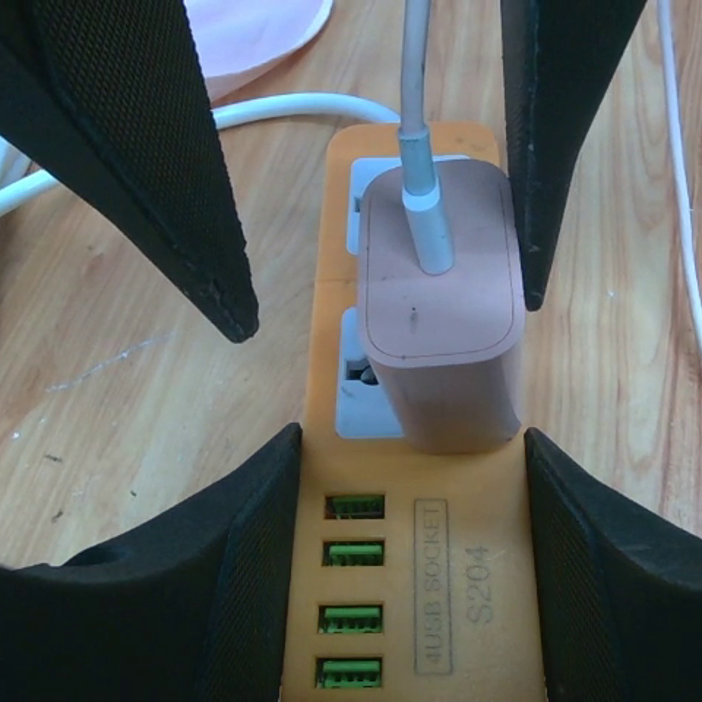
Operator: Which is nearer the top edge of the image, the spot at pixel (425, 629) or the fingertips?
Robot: The fingertips are nearer the top of the image than the spot at pixel (425, 629).
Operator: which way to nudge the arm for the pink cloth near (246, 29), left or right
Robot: Compared with the jaws, the pink cloth near (246, 29) is off to the left.
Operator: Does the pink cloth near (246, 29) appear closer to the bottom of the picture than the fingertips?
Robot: No.
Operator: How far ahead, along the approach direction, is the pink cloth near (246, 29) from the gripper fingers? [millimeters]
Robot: In the gripper's forward direction, the gap from the tips to the pink cloth near (246, 29) measures 192 mm.
